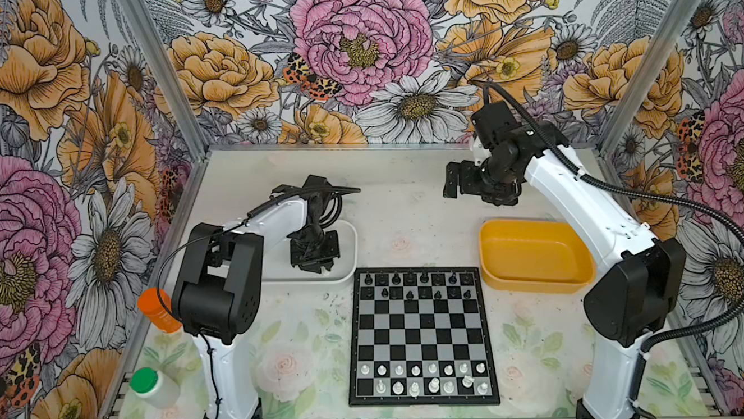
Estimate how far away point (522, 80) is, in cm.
111.9
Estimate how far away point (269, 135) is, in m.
1.268
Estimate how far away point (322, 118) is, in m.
1.213
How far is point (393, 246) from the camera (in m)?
1.031
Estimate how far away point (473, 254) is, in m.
1.028
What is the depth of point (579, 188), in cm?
55.9
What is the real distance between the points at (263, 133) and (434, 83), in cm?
52.3
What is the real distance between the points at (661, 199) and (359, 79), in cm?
78.6
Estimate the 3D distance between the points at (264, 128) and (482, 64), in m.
0.640
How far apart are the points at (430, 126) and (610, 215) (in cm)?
75.3
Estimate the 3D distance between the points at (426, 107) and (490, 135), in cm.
50.1
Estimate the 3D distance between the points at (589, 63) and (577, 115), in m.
0.177
